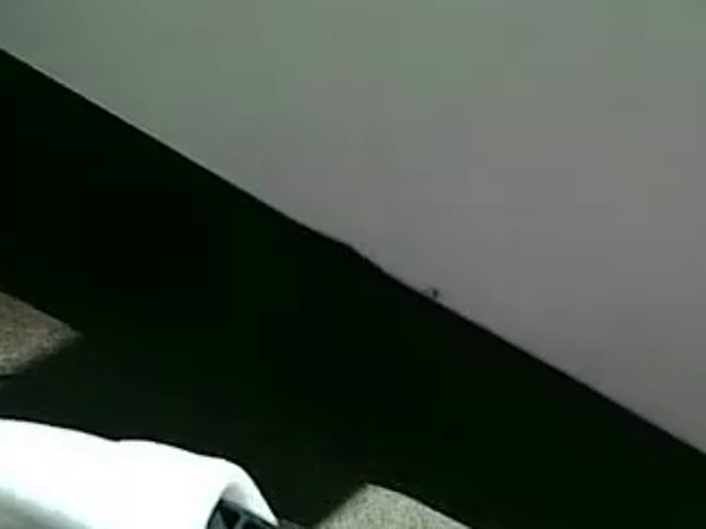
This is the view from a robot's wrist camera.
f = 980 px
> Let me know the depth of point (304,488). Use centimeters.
Maybe 42.4 cm.
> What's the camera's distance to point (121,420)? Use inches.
Approximately 15.7 in.
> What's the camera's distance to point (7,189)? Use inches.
About 17.0 in.
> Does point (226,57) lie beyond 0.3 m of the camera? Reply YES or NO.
YES.
